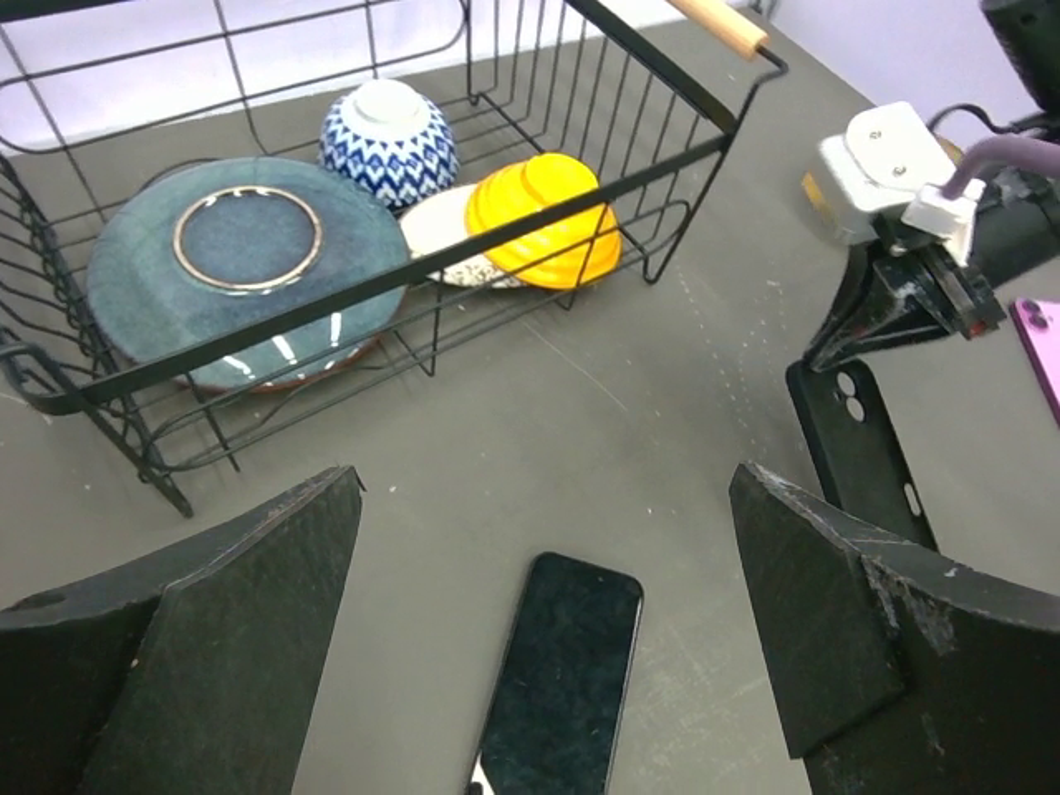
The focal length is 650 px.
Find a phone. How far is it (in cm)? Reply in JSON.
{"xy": [550, 736], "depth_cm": 34.3}
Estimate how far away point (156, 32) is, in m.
0.534
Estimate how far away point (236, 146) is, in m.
0.557
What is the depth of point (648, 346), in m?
0.506
